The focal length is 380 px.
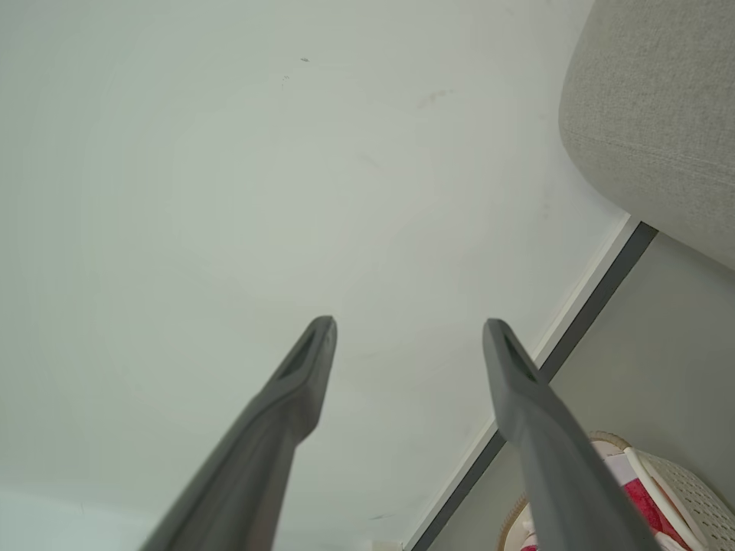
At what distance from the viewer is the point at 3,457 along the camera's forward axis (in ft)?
2.63

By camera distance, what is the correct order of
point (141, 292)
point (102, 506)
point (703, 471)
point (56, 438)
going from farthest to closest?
point (102, 506), point (56, 438), point (141, 292), point (703, 471)

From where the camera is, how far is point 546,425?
69 mm

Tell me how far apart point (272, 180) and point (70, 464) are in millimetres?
773

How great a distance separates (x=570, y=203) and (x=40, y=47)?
0.73 m

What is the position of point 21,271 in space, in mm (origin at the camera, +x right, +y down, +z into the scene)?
(-530, -5, 619)

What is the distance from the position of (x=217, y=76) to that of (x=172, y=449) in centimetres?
70.8

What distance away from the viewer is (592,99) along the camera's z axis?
0.994ft

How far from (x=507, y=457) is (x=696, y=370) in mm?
443

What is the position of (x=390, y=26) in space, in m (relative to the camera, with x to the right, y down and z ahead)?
(0.028, -0.301, 0.470)

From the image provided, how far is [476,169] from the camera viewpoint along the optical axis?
53.8cm

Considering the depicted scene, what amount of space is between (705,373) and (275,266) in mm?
632

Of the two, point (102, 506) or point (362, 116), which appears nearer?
point (362, 116)

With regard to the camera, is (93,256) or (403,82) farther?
(93,256)

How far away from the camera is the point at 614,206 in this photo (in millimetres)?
556

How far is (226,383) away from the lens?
2.339 feet

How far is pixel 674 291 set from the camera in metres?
0.51

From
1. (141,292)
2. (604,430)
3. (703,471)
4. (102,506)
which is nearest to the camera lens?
(703,471)

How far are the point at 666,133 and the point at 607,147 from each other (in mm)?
72

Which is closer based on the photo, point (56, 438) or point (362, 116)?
point (362, 116)

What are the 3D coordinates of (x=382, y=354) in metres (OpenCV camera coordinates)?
(0.026, 0.146, 0.683)

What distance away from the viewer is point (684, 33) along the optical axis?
8.11 inches

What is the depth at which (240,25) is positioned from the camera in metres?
0.48
